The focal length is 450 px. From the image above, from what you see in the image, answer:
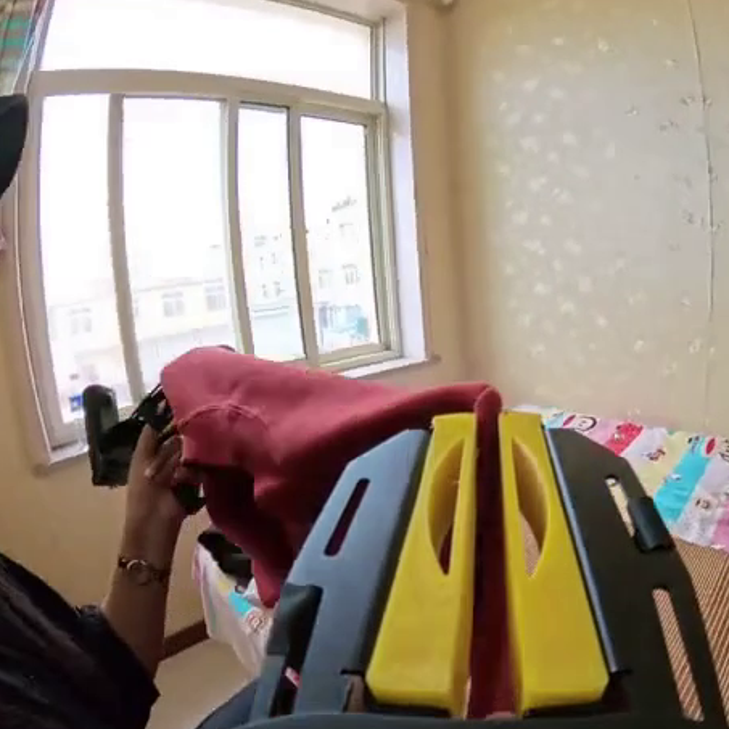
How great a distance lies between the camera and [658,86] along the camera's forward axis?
143.3 cm

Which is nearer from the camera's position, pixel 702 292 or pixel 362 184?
pixel 702 292

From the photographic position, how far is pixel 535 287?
2097 mm

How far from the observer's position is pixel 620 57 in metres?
1.539

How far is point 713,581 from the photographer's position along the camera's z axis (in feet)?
2.336

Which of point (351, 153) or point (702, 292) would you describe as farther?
point (351, 153)

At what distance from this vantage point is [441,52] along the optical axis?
2.282 metres

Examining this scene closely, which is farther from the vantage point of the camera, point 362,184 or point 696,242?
point 362,184

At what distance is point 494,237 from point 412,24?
130.4 centimetres

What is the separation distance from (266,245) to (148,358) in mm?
709

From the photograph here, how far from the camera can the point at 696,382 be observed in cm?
148.9

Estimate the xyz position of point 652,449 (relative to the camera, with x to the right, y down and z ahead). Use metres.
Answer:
(1.090, 0.313, 1.452)

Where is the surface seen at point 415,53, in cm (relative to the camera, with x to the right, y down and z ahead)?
(18.2, -169.8, 217.4)

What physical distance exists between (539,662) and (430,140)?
2572 millimetres

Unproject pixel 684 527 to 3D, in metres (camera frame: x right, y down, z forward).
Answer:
(0.851, 0.433, 0.947)

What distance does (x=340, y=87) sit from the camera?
216.9 centimetres

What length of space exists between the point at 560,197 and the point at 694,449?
1289 mm

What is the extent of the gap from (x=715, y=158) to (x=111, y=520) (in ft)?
8.841

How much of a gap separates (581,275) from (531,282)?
11.15 inches

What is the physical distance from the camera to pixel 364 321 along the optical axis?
2437 mm

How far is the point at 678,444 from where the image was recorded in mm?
1439
